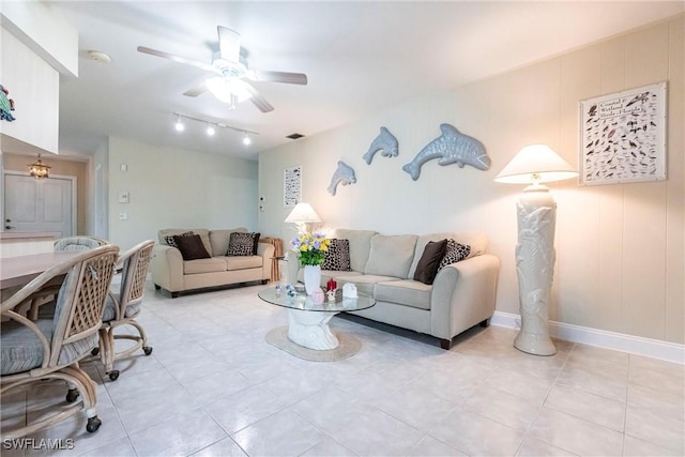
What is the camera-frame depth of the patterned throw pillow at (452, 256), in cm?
275.7
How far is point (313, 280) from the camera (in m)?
2.56
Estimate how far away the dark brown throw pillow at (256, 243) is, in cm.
502.7
